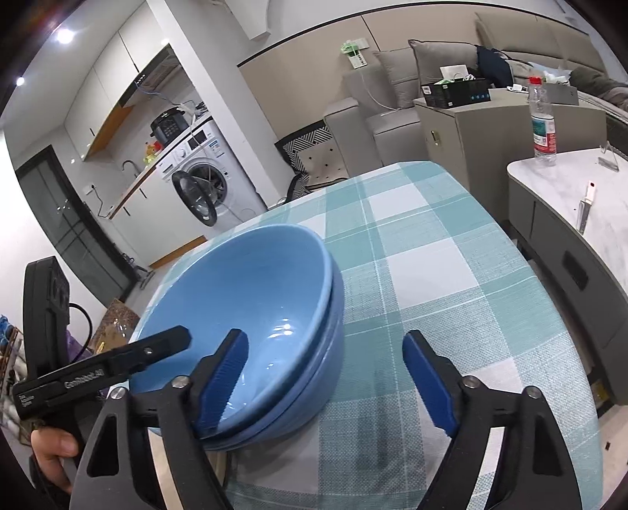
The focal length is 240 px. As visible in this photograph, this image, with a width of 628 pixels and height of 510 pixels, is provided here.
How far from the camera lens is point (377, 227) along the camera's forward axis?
0.301m

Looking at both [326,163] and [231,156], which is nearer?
[231,156]

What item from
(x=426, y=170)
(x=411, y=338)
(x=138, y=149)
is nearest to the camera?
(x=411, y=338)

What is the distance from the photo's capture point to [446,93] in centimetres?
44.1

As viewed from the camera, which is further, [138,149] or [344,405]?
[138,149]

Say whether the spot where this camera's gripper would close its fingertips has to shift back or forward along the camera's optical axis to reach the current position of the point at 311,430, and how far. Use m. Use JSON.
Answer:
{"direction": "forward", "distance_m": 0.025}

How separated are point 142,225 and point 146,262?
23.25 inches

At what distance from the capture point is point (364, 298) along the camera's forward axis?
229 mm

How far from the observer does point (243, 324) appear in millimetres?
212

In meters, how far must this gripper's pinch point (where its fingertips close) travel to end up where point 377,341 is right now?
0.076

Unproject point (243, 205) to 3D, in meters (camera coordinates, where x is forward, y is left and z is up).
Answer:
(1.590, 0.582, 0.465)

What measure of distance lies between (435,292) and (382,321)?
0.054 metres

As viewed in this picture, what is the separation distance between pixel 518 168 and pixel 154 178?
2.234m

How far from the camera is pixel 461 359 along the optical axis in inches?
5.73

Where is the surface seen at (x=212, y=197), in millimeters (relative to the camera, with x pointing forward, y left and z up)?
(1417, 748, 493)

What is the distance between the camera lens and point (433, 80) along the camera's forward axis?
35.99 inches

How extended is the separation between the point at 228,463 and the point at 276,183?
1648 mm

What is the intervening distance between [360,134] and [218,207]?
1.122 metres

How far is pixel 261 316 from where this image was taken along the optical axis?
21.5 cm

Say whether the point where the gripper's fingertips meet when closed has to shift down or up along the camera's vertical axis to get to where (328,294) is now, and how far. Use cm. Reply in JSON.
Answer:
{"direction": "up", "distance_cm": 2.6}

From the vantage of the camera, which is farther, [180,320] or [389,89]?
[389,89]

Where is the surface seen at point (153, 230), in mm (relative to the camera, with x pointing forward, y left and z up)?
(1904, 1699, 408)

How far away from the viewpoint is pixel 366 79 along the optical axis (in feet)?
4.099

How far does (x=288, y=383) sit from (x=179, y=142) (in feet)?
6.000

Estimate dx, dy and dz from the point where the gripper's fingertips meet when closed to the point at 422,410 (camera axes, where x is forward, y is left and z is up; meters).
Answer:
(0.005, -0.064, -0.058)

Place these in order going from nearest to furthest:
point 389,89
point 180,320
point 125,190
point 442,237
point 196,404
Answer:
point 196,404, point 180,320, point 442,237, point 389,89, point 125,190

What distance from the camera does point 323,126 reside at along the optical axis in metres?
1.654
